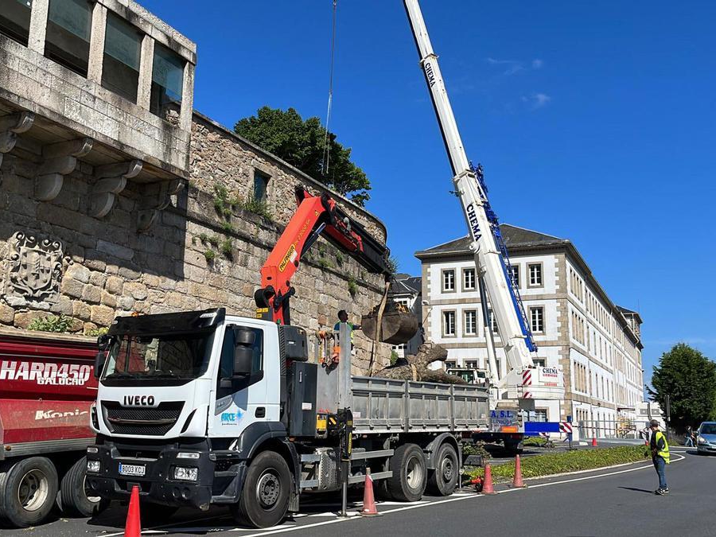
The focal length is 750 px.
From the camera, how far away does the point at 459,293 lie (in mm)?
55806

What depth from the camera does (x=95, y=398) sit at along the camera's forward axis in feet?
36.1

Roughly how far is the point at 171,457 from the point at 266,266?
12.8ft

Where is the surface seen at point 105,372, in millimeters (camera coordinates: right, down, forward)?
(-3312, 1366, 9788)

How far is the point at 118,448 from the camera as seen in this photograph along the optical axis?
9.46 metres

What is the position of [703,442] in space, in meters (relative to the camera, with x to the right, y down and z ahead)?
(14.38, 7.25, 31.44)

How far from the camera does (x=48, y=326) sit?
12.7m

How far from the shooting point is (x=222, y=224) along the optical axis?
17517 millimetres

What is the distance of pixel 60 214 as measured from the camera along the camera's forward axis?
1352 cm

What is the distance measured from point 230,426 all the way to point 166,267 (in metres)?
7.27

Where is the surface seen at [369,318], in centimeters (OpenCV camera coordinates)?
(29, 125, 1871)

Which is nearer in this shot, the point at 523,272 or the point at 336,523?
the point at 336,523

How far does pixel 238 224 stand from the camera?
1805 centimetres

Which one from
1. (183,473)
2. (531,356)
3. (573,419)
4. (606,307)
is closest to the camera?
(183,473)

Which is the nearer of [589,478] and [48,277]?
[48,277]

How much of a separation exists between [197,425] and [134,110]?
7296 millimetres

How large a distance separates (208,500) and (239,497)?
0.47 metres

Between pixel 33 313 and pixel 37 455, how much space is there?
3694 millimetres

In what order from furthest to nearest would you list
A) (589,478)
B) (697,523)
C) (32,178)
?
(589,478)
(32,178)
(697,523)

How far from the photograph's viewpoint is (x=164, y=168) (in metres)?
14.6

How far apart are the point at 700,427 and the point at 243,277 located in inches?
933

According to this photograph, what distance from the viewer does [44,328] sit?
12602 mm

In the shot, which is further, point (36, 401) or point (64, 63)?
point (64, 63)
